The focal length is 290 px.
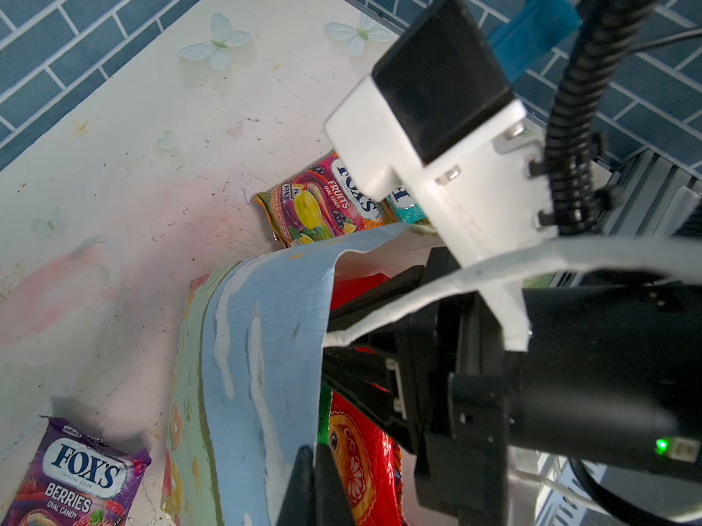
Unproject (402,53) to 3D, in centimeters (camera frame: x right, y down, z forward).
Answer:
(1.2, -4.9, 8.0)

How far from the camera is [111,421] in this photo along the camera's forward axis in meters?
0.303

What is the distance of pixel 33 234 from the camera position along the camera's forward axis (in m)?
0.349

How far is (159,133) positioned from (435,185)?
0.480 meters

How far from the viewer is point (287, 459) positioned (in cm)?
10.3

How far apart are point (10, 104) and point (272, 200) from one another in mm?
384

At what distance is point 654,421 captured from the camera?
0.297ft

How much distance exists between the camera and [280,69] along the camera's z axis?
0.478 meters

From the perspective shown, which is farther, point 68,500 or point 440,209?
point 68,500

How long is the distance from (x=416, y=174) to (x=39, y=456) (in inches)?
17.91

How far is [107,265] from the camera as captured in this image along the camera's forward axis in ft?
1.154

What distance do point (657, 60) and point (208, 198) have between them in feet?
2.007

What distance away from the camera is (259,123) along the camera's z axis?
1.459ft

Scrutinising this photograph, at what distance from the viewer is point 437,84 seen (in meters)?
0.081

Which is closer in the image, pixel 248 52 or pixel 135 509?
pixel 135 509

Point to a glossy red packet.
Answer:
(357,460)

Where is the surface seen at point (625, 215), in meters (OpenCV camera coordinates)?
(0.386, -0.061, 0.481)

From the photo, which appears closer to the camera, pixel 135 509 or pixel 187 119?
pixel 135 509
